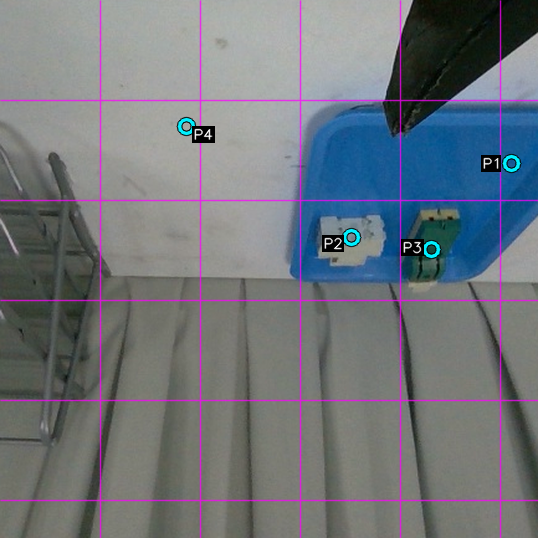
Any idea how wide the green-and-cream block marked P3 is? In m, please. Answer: about 0.055 meters
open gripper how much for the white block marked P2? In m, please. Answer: about 0.079 meters
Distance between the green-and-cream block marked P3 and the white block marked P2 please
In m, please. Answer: about 0.108 meters
